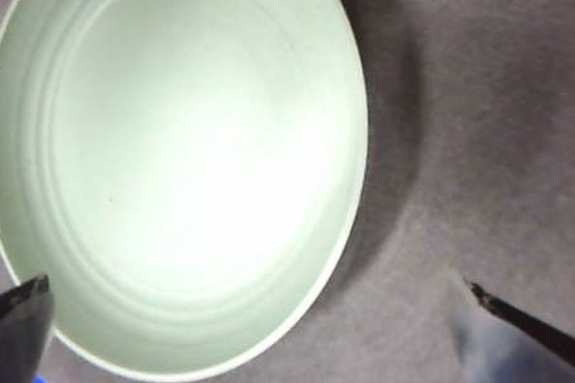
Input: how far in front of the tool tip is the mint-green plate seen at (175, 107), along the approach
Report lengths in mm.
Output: 129 millimeters
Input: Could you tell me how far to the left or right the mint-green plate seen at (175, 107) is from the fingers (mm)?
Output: 34 millimeters left
